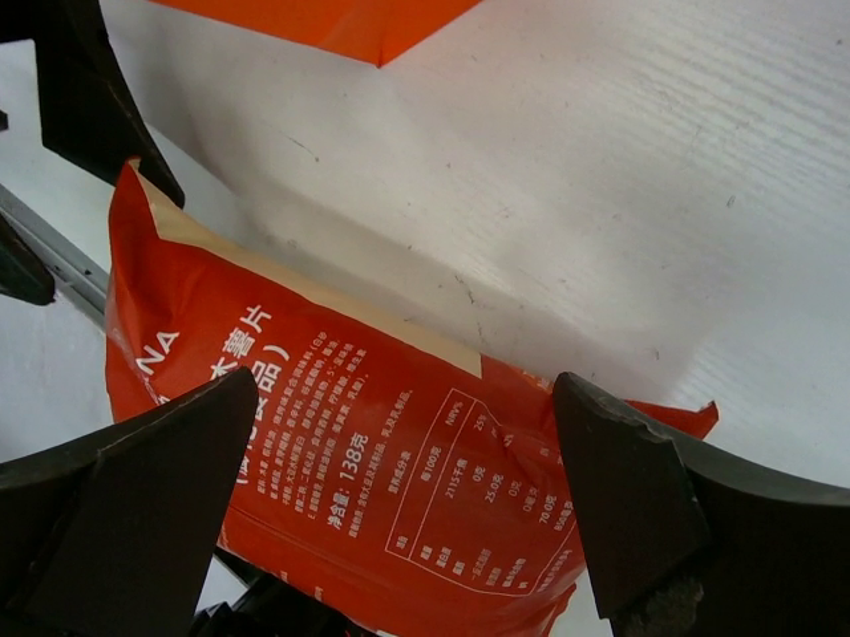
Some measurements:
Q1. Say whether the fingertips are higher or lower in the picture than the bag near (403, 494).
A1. Higher.

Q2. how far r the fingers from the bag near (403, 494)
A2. 5.4 cm.

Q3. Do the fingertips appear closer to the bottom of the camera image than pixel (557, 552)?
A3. No.

